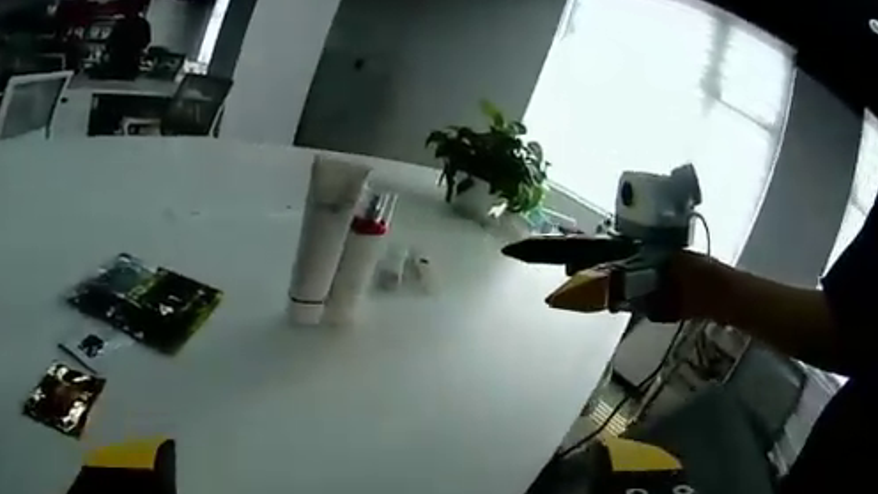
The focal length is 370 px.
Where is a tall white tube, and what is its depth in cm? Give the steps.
Location: (337, 183)
Edge pixels: (299, 237), (342, 247)
Span in pixels = √((342 - 299)² + (247 - 237)²) = 44 px
True span ≈ 4.4 cm
Depth = focal length × true span / span in pixels = 370 × 4.4 / 44 = 37.0 cm
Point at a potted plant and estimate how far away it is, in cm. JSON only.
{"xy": [491, 169], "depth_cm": 106.6}
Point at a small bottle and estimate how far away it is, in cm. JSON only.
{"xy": [365, 245], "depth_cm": 39.0}
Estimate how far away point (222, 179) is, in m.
0.733
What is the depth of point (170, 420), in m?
0.242
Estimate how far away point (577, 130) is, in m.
2.204
